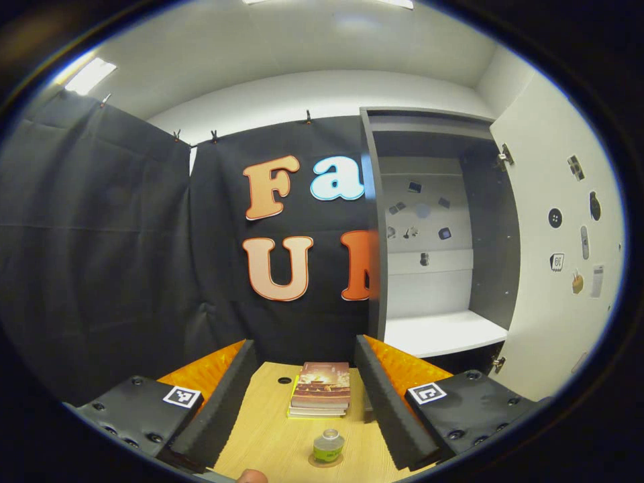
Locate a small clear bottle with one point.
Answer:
(328, 446)

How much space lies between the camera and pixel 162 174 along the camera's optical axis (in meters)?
0.774

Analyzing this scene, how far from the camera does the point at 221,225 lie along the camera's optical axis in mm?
994

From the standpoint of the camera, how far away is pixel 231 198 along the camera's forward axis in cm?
98.5

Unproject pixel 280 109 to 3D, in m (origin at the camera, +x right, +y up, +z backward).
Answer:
(-0.313, 1.232, -1.427)

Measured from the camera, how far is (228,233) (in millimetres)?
986

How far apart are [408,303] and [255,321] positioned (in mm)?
709

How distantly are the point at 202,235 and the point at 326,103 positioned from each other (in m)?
1.421

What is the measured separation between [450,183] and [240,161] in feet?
3.257

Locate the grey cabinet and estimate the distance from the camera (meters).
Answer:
(445,254), 0.649 meters

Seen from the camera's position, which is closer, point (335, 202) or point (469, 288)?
point (469, 288)

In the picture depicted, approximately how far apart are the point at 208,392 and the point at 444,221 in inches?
30.89

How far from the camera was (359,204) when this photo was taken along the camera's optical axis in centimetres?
87.0

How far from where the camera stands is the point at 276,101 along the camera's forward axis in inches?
56.85

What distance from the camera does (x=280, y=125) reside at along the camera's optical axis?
0.995 metres

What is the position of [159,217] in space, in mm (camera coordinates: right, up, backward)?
(-720, 129, -751)

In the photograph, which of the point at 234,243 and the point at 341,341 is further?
the point at 234,243

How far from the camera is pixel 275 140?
98.6 centimetres

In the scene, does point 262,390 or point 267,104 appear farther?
point 267,104
